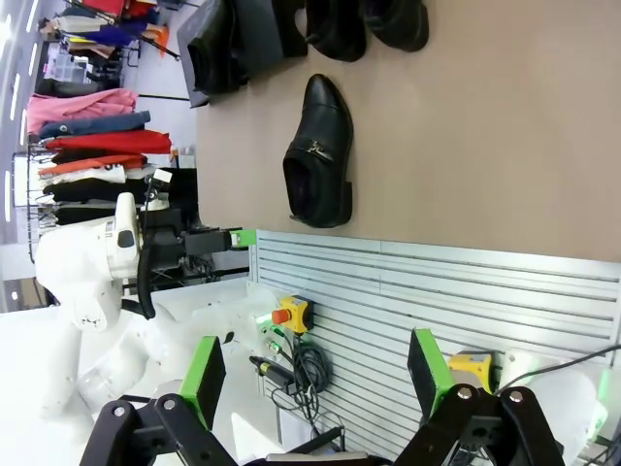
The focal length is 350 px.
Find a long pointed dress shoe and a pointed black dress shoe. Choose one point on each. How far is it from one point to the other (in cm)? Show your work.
Long pointed dress shoe: at (317, 154), depth ~ 54.1 cm
Pointed black dress shoe: at (398, 21), depth ~ 39.4 cm
Gap in the image plane ~ 18.6 cm
Depth gap = 54.1 - 39.4 = 14.7 cm
Straight-line distance = sqrt(gap in the image plane**2 + depth gap**2) = sqrt(18.6**2 + 14.7**2) = 23.7 cm
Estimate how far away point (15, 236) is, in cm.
273.4
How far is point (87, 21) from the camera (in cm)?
302.3
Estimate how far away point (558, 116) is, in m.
0.33
